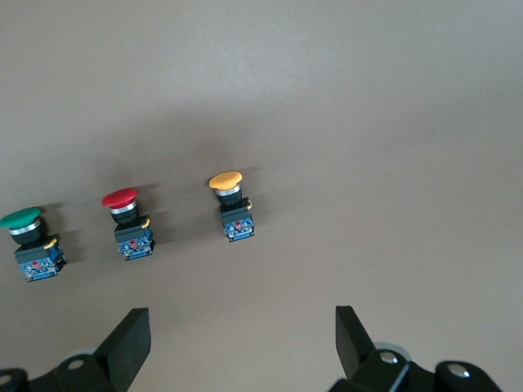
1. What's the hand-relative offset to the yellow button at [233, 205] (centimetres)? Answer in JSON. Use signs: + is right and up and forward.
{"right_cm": -2.3, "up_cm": 2.5, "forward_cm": 21.7}
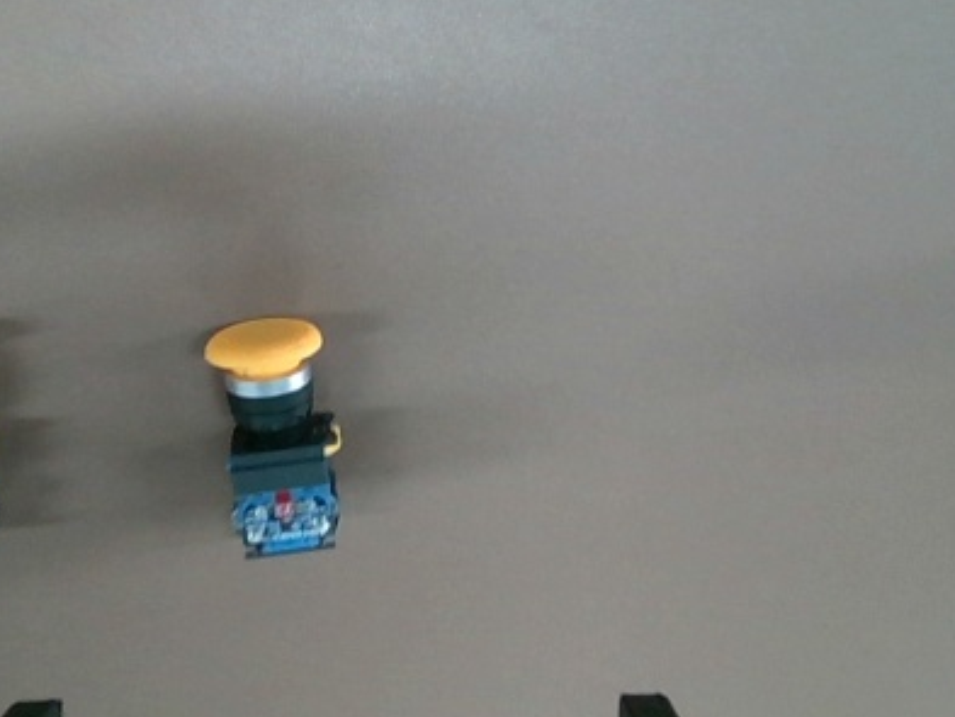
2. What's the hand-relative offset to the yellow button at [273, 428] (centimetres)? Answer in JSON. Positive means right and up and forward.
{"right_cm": -3.2, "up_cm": 2.2, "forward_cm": 16.0}
